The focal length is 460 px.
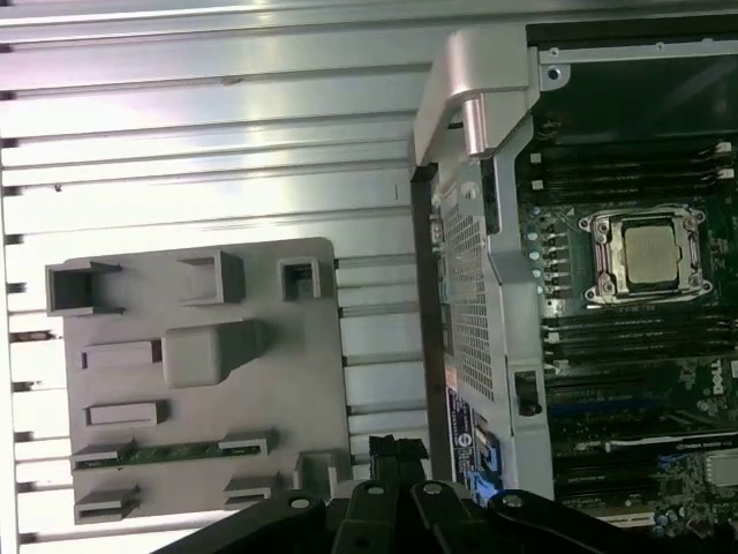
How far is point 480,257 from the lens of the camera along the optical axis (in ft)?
0.769

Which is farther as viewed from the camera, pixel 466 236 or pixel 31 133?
pixel 31 133

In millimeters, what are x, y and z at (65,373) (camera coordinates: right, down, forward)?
(-244, 72, 366)

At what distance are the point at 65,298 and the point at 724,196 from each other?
0.517m

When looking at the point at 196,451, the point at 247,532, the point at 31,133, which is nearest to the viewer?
the point at 247,532

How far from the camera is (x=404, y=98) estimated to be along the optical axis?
37.8 centimetres

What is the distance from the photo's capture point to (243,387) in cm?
36.0

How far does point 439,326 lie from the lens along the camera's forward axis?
35.3cm

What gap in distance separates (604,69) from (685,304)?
0.225 meters

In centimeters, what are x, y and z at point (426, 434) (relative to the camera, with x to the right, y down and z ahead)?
(4.7, 12.1, 36.6)

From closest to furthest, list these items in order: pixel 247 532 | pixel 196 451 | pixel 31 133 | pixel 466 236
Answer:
1. pixel 247 532
2. pixel 466 236
3. pixel 196 451
4. pixel 31 133

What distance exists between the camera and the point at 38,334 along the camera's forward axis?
368mm

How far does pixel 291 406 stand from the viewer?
36.1 centimetres

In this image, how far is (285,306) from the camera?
364 millimetres

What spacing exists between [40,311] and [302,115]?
26.6cm

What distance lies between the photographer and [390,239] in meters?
0.373

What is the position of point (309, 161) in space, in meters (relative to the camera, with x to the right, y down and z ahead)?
(-0.047, -0.101, 0.375)

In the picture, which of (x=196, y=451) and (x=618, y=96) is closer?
(x=618, y=96)

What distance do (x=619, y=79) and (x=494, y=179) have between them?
92mm

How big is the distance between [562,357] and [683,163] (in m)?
0.184

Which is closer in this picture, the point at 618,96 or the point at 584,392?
the point at 618,96

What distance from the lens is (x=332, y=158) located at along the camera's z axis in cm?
37.6

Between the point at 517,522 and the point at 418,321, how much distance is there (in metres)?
0.269
